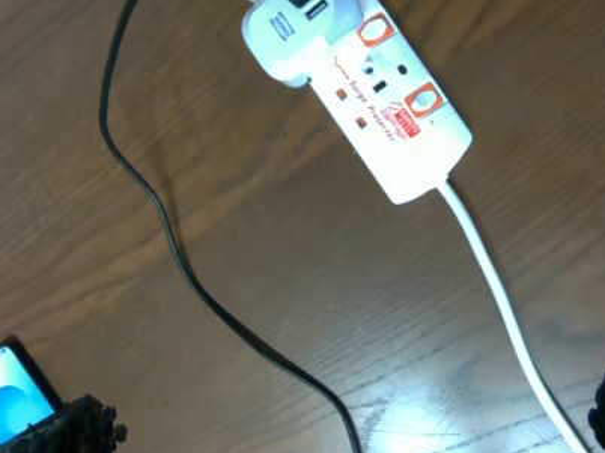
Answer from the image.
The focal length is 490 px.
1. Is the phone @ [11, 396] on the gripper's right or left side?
From what I can see, left.
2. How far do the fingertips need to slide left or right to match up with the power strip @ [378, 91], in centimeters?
Maybe 2.7 centimeters right.
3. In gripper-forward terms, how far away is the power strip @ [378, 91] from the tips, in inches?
That'd be 9.8 inches.
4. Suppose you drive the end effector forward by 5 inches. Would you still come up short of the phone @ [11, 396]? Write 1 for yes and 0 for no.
1
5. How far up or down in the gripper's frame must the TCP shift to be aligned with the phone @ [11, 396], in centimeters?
Move 21.9 centimeters down.
